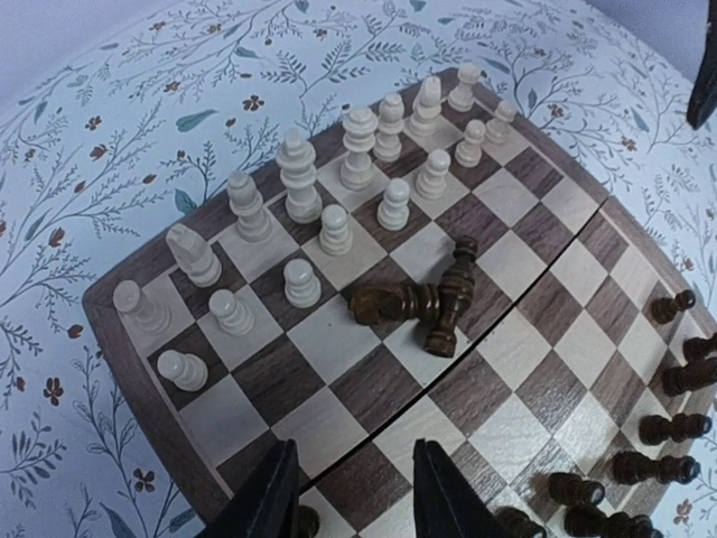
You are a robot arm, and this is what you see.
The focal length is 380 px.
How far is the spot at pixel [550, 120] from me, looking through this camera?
It's 0.265 m away.

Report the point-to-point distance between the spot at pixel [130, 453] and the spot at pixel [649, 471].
approx 0.253 m

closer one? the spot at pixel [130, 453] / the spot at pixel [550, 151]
The spot at pixel [130, 453] is nearer the lens.

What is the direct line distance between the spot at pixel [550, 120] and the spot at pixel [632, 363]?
They're about 0.197 m apart.

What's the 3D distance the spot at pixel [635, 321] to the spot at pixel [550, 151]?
~0.117 m

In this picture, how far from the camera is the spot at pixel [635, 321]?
0.172 m, roughly.

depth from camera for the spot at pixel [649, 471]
That's 0.119 m.

